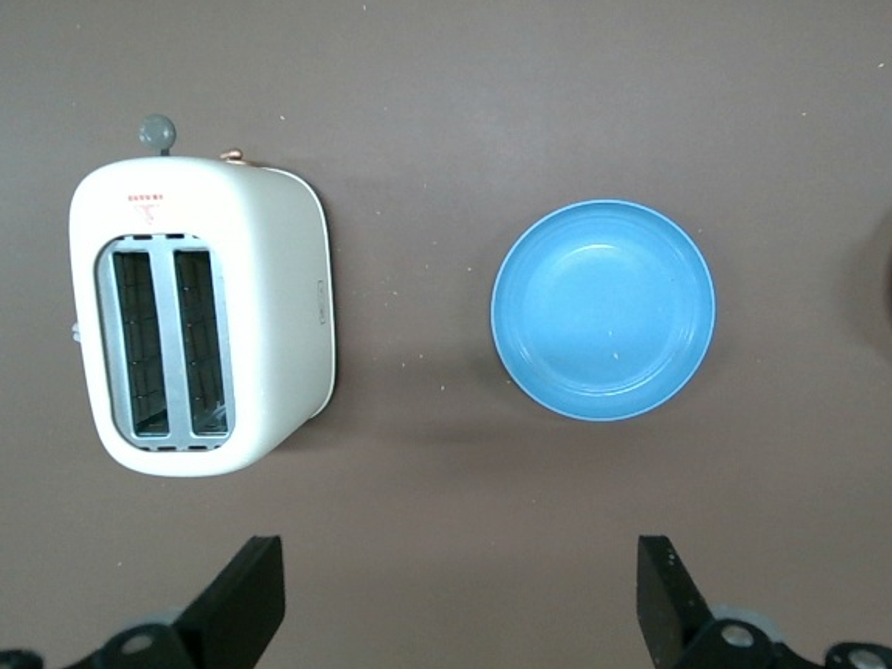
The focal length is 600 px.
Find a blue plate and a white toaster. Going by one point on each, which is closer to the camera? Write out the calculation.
Blue plate: at (604, 298), depth ≈ 54.8 cm
White toaster: at (202, 256), depth ≈ 43.5 cm
Compare the depths: 43.5 < 54.8
Answer: white toaster
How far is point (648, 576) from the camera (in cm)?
13.9
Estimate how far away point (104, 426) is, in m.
0.411
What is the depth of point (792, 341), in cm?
55.7
